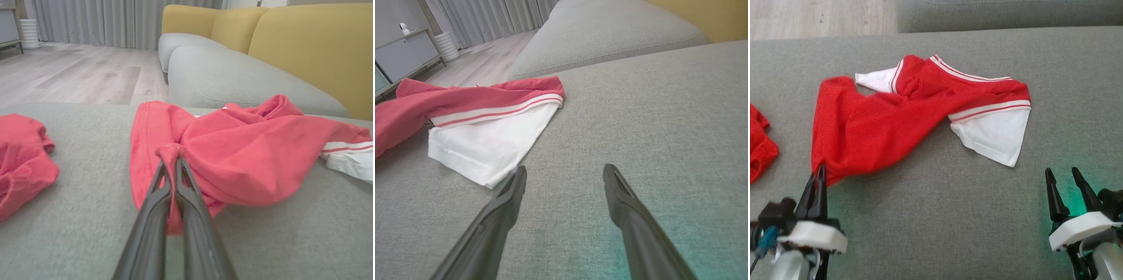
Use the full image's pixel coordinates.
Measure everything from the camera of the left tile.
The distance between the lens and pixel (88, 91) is 1.389 meters.
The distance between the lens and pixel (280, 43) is 1.166 meters.
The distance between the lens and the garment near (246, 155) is 0.173 meters.
